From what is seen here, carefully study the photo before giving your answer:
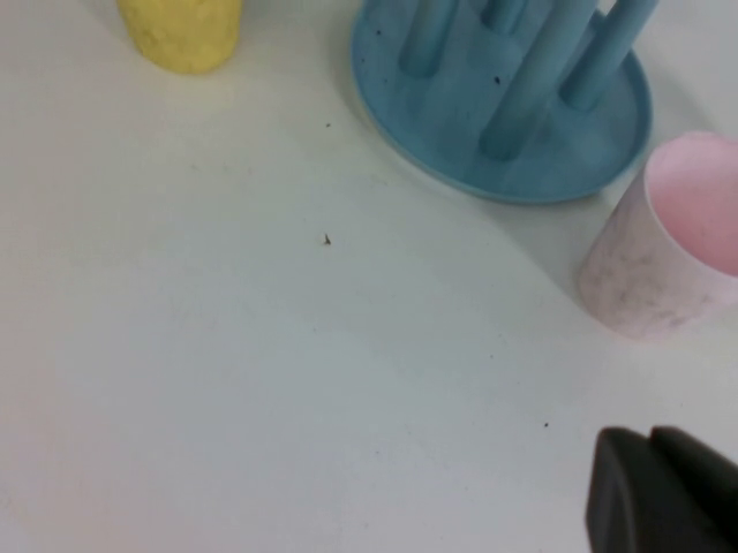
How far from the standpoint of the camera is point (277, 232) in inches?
13.93

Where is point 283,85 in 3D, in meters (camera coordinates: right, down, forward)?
(-0.047, -0.116, 0.395)

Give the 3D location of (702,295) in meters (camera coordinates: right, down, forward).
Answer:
(0.143, 0.002, 0.301)

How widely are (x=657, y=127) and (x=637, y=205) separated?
0.566 ft

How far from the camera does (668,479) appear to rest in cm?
9.5

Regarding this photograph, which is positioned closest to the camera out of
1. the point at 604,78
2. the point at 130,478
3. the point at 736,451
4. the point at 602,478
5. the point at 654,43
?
the point at 602,478

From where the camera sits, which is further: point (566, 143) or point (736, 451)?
point (566, 143)

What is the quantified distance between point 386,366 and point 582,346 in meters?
0.10

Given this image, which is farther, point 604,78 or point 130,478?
point 604,78

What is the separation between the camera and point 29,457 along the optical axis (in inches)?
11.30

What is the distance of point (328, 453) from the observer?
310 mm

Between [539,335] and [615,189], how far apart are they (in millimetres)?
113

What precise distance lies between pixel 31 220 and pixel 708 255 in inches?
13.09

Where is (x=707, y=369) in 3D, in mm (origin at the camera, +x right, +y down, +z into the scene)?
(177, 40, 368)

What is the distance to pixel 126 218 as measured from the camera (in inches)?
13.44

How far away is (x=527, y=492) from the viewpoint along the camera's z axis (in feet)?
1.05

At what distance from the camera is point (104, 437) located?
29.6 cm

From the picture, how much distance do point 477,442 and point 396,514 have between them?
5.2 cm

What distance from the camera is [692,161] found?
0.33m

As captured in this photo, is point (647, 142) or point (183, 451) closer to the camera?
point (183, 451)

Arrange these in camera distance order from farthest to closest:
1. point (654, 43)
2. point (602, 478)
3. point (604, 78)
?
point (654, 43) > point (604, 78) > point (602, 478)

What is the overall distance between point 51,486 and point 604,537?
24.3 cm

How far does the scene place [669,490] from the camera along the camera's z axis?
9.2cm
